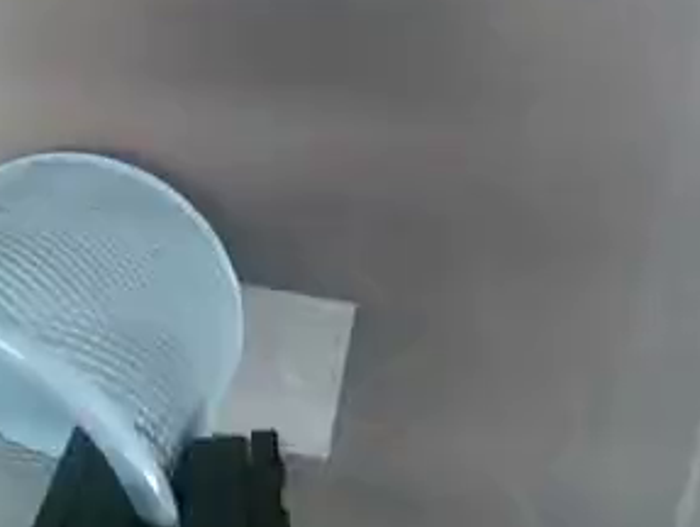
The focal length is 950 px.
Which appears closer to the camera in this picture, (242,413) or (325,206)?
(325,206)

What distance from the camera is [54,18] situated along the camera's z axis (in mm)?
212

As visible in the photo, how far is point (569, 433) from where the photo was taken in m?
0.250

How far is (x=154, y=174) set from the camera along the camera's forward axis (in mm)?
226

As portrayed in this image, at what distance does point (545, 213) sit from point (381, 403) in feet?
0.210

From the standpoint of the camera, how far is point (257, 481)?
0.433ft

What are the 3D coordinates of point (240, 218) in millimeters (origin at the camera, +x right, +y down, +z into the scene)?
(-27, -11, 230)

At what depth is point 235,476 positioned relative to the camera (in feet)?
0.436

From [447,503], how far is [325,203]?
0.089 meters

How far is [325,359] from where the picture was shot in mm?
243

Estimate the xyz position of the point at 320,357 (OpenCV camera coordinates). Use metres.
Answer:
(-0.008, 0.023, 0.243)

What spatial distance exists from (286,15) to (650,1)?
0.079 meters

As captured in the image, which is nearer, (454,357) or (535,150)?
(535,150)

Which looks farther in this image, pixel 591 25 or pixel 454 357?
pixel 454 357

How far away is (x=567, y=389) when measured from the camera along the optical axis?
24.5 cm

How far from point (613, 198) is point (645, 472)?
74 millimetres

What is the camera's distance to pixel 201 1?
210 mm

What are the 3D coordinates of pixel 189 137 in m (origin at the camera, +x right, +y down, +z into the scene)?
(-0.039, -0.030, 0.222)

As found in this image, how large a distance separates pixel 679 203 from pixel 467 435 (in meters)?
0.078

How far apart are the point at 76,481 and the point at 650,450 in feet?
0.551

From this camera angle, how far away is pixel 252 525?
0.400ft
